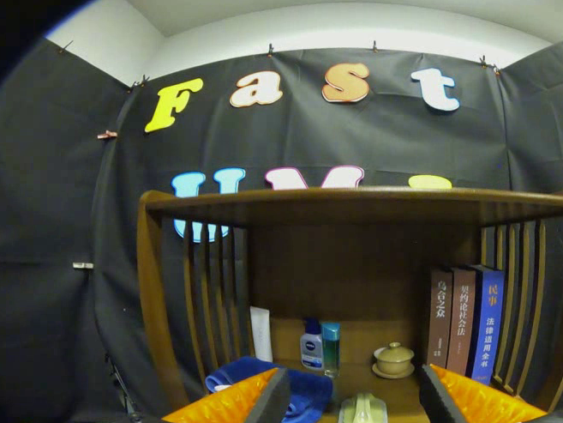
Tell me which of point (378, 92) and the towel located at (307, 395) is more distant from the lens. I think point (378, 92).
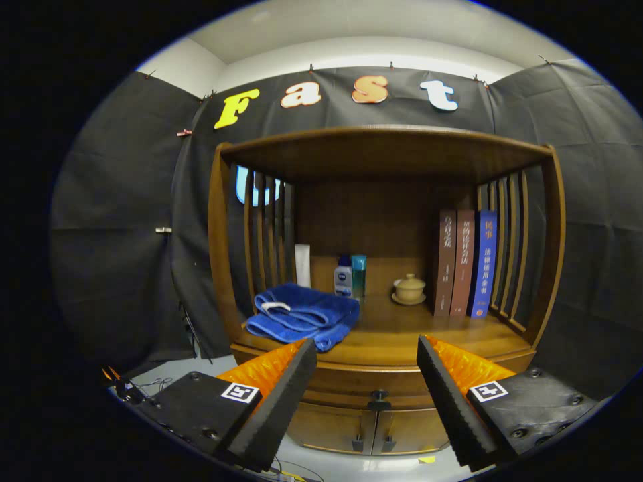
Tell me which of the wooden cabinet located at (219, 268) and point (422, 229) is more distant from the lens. I think point (422, 229).
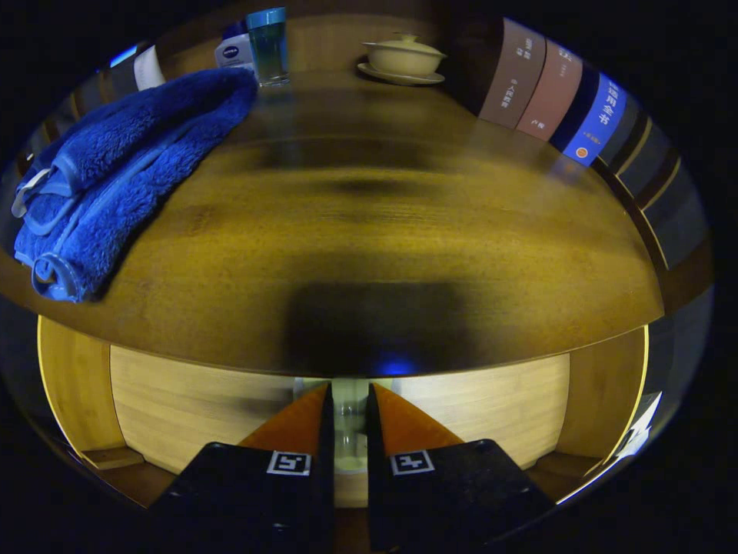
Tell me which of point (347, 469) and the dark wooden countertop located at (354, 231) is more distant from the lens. I think point (347, 469).
